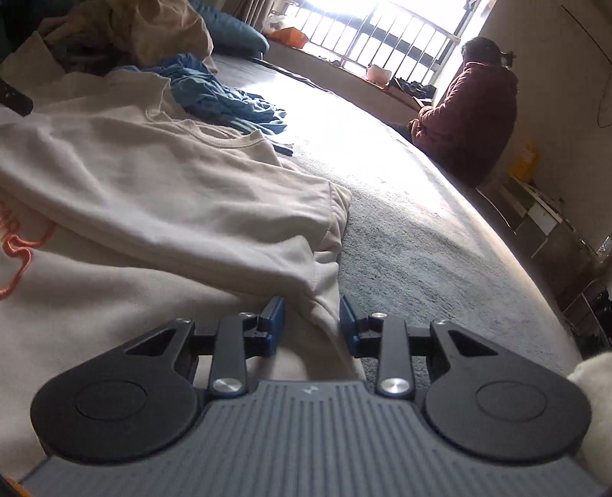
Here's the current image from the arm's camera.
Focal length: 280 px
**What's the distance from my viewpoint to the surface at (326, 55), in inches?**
around 93.1 inches

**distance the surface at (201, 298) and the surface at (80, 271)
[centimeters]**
around 6.6 centimeters

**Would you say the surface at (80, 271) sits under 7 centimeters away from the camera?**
no

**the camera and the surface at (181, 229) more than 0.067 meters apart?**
yes

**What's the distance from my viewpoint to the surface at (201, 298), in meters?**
around 0.127 meters

